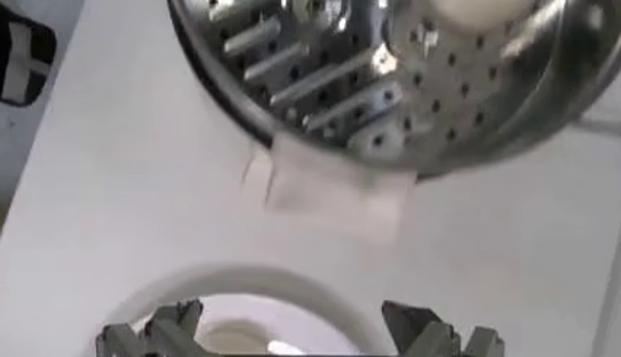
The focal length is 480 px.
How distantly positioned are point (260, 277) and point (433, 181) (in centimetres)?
19.8

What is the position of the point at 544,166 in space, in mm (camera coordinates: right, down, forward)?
(239, -11, 517)

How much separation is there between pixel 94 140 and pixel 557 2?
1.309 ft

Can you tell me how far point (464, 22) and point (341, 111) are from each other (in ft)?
0.344

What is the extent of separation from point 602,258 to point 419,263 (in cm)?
19.4

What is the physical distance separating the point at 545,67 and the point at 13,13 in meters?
0.941

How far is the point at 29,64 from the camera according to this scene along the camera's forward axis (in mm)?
890

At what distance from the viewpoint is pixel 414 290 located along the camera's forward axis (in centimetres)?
48.0

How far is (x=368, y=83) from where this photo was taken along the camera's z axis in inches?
13.43

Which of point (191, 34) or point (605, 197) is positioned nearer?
point (191, 34)

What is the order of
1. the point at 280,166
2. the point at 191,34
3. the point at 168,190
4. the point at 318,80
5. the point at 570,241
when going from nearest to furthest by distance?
the point at 191,34, the point at 280,166, the point at 318,80, the point at 168,190, the point at 570,241

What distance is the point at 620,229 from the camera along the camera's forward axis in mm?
520

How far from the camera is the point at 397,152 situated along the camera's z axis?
34.1 centimetres

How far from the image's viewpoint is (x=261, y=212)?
0.466 meters

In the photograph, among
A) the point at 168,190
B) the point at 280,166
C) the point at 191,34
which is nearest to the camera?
the point at 191,34

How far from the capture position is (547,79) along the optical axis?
34.7cm

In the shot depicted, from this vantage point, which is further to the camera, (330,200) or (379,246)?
(379,246)

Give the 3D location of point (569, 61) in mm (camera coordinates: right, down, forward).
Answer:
(169, -76, 335)

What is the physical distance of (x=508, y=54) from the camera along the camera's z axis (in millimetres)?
359

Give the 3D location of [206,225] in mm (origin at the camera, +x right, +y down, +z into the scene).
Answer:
(-100, 45, 455)

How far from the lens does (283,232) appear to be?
46.6 cm

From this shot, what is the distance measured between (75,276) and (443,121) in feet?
1.138

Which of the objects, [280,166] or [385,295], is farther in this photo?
[385,295]
